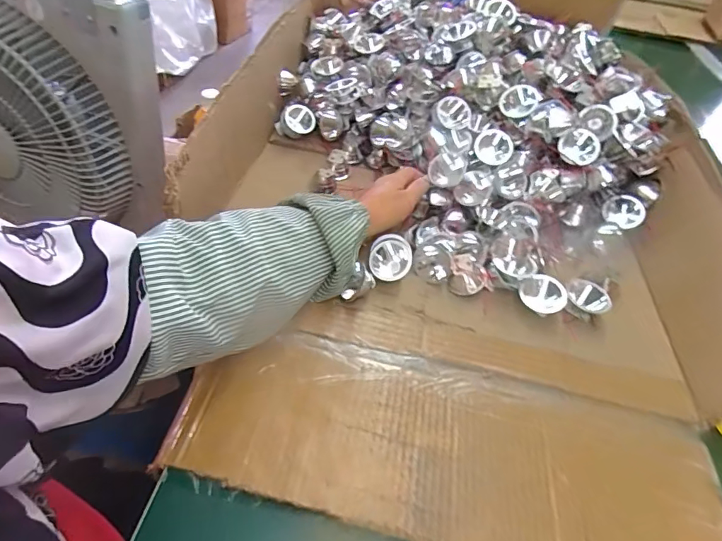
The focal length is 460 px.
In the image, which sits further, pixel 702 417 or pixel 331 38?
pixel 331 38

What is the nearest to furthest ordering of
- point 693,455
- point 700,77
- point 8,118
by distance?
point 693,455 < point 8,118 < point 700,77

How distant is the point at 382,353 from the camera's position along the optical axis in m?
0.45

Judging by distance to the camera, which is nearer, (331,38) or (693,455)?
(693,455)

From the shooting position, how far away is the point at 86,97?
484 mm

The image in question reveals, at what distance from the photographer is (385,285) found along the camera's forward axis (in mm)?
489

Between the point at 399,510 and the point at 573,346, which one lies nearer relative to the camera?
the point at 399,510

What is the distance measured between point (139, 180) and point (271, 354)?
0.971ft

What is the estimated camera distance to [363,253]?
1.671 feet

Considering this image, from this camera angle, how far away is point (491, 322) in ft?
1.60

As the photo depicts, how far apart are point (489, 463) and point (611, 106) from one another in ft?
1.42

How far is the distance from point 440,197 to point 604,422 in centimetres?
28.2

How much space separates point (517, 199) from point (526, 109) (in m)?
0.13

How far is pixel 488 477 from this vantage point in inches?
15.31

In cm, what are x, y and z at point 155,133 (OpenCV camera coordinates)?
(-24.5, -16.3, 51.8)

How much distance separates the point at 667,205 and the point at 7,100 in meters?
0.77

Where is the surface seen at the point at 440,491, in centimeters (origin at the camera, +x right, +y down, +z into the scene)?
(5.9, 16.9, 37.5)

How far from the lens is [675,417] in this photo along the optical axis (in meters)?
0.45

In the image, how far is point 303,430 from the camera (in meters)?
0.40

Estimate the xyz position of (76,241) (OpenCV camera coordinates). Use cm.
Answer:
(-15.7, -1.6, 24.0)

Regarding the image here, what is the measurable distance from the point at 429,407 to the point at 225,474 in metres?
0.18

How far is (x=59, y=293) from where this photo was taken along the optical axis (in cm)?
22.0

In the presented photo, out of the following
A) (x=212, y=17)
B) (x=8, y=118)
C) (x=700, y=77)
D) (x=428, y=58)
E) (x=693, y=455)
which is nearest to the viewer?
(x=693, y=455)
